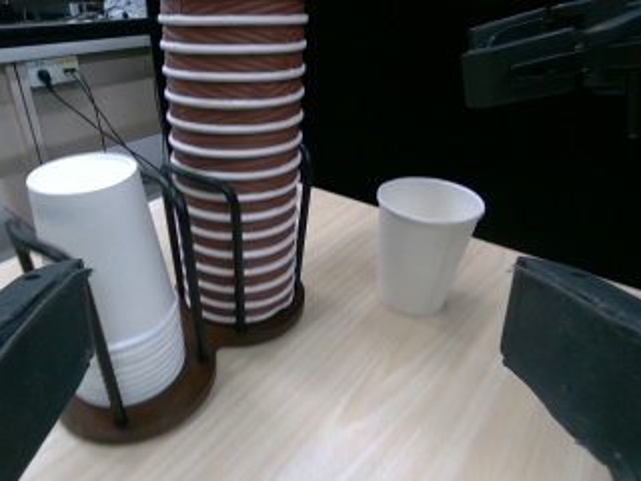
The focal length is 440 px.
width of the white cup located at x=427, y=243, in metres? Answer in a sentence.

The white cup located at x=427, y=243 has a width of 0.061 metres.

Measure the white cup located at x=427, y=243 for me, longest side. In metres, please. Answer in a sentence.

End to end, the white cup located at x=427, y=243 spans about 0.105 metres.

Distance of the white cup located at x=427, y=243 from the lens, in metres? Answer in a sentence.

The white cup located at x=427, y=243 sits 0.299 metres from the camera.

